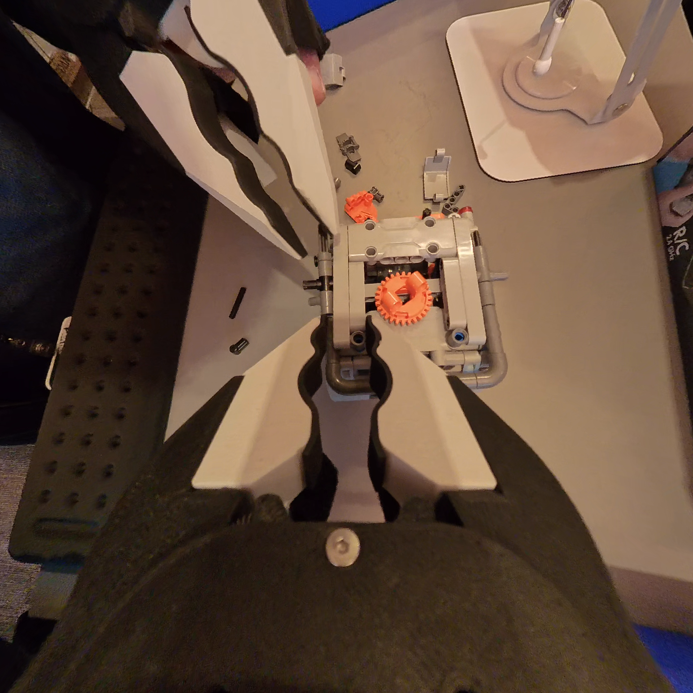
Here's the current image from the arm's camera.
> Does the grey panel at 435,172 or the grey table at 562,337 sit farther from the camera? Reply in plain English.
The grey panel is further away.
> which one is more distant the grey brick-built assembly at 401,243 or the black perforated board at 94,337
Reply in plain English.
the black perforated board
> Depth of the point at 60,210 from the viewer? Reply in plain English.
About 25.5 centimetres.
> Is distance camera to the black axle at 237,301 smaller than 12 centimetres? Return a boolean.
False
